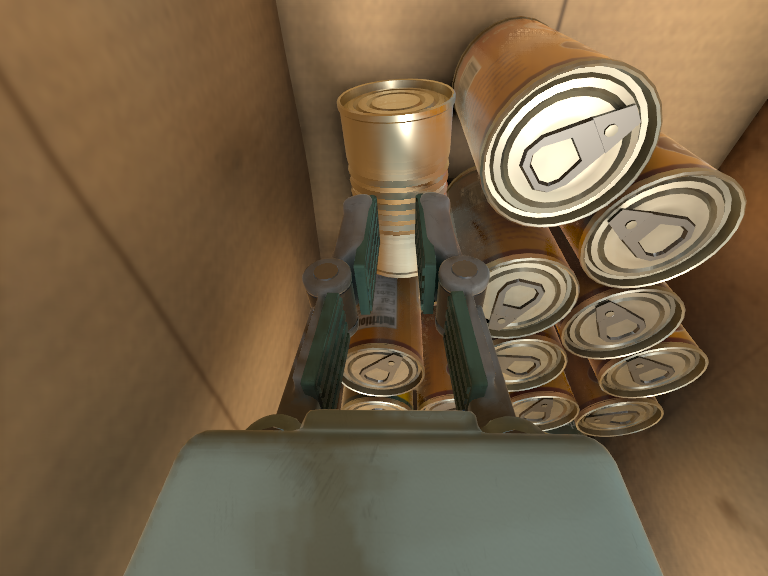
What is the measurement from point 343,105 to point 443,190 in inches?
2.44

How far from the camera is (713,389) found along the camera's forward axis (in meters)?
0.201

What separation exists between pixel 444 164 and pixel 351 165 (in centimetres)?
4.4

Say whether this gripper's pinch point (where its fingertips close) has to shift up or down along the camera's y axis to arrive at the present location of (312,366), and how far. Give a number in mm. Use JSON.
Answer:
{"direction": "down", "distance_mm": 38}

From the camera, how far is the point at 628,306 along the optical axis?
0.158 meters

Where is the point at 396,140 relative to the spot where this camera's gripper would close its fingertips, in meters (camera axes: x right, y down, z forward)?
(0.000, -0.042, 0.007)

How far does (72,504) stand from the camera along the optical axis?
69mm

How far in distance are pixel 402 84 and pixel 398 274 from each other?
0.097 meters

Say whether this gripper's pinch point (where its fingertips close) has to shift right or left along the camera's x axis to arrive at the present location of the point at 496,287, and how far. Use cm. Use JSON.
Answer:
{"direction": "right", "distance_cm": 4.5}

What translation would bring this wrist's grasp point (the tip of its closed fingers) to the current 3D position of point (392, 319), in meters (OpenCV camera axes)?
(0.000, 0.037, 0.065)

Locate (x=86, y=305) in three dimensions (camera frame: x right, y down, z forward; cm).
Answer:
(-6.1, 0.4, 7.0)

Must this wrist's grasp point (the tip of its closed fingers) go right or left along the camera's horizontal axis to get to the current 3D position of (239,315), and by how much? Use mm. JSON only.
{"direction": "left", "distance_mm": 60}

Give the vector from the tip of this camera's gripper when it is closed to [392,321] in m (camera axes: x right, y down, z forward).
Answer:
(0.000, 0.038, 0.064)

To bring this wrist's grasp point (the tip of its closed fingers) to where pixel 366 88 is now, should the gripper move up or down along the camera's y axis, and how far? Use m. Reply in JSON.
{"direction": "up", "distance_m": 0.080}

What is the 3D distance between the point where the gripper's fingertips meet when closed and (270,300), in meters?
0.068

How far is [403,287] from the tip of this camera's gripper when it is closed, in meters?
0.090

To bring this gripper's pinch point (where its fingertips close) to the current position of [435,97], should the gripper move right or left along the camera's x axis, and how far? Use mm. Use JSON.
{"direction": "right", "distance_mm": 19}

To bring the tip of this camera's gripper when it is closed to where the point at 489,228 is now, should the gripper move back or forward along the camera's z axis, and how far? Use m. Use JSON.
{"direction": "forward", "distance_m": 0.023}

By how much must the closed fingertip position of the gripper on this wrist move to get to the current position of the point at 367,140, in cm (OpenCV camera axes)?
(-1.2, -4.4, 1.0)

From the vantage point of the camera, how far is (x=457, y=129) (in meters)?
0.187
